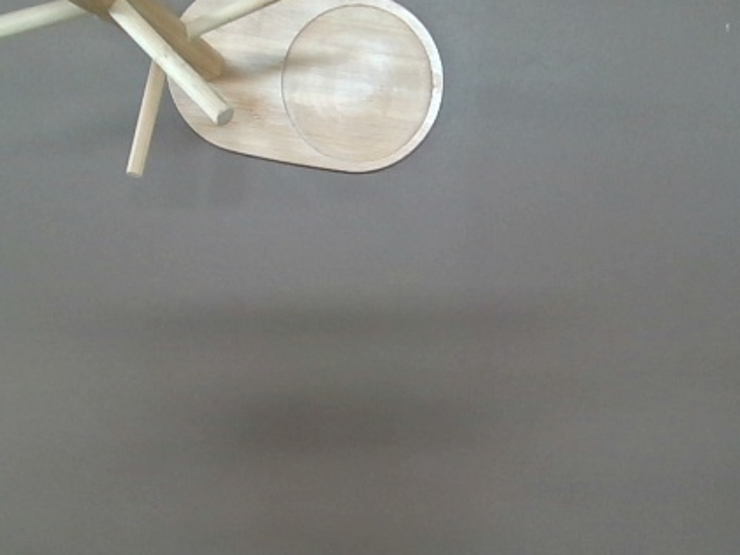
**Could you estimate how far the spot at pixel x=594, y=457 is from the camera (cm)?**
60.8 cm

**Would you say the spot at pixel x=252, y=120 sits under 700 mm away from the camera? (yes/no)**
yes

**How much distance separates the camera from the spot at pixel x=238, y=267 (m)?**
0.573 m

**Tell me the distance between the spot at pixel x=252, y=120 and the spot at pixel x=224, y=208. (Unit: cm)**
7.4 cm

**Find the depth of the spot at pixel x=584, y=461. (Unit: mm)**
609 mm

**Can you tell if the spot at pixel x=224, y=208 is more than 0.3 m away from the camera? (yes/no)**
yes

